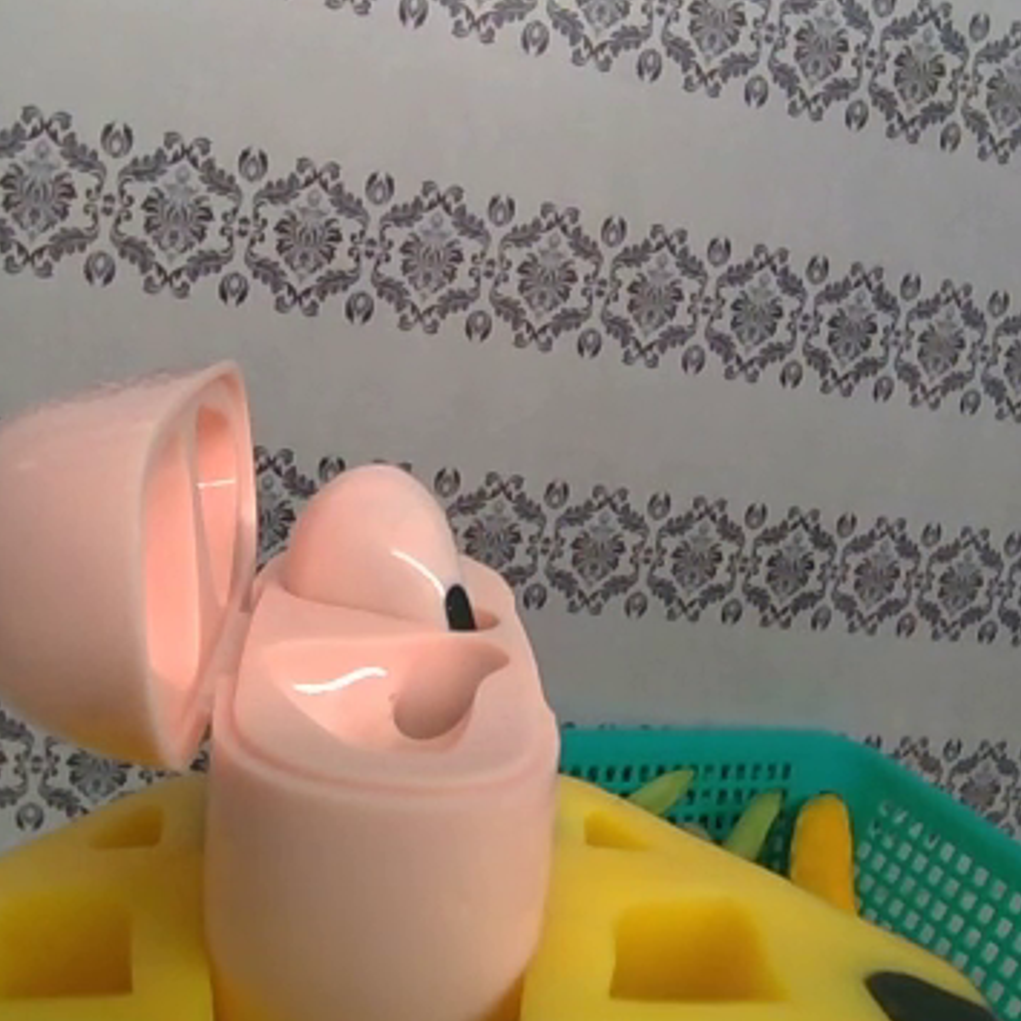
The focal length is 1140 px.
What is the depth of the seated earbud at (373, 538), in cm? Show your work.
Actual span ≈ 1.3 cm
Edge pixels: (298, 522), (458, 556)
Span in the image = √((458 − 298)² + (556 − 522)²) = 164 px
Distance from the camera = focal length × actual span / span in the image = 1140 × 1.3 / 164 = 9.0 cm
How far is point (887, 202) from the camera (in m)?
0.587
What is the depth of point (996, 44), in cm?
58.1
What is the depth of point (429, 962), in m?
0.060
